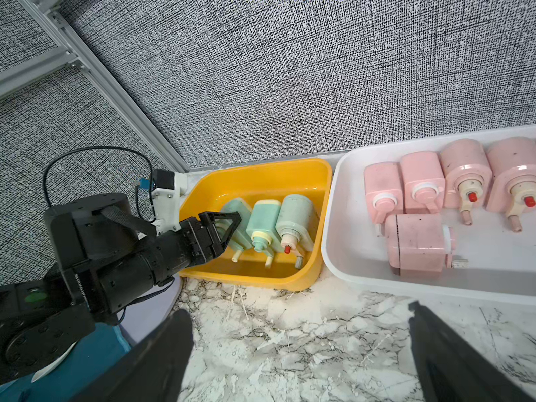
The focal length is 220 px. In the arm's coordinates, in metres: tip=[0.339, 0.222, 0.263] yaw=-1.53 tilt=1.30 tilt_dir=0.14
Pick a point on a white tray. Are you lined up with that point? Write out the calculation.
White tray: pixel (525, 264)
Where the gripper would land if it went straight down: below the picture
Error right in the picture ≈ 0.217 m
Error up in the picture ≈ 0.122 m
Picture right, in the arm's axes = (cos(yaw), sin(yaw)) = (cos(-1.53), sin(-1.53)) = (0.041, -0.999)
Picture up, in the arm's axes = (-sin(yaw), cos(yaw)) = (0.999, 0.041)
Move = error right × picture right + error up × picture up = 0.217 × (0.041, -0.999) + 0.122 × (0.999, 0.041) = (0.131, -0.212) m
Goal = tip + move = (0.339, 0.222) + (0.131, -0.212) = (0.470, 0.010) m
Distance to move = √(0.131² + (-0.212)²) = 0.249 m
Lined up (within 0.02 m)? 0.249 ≥ 0.02, so no
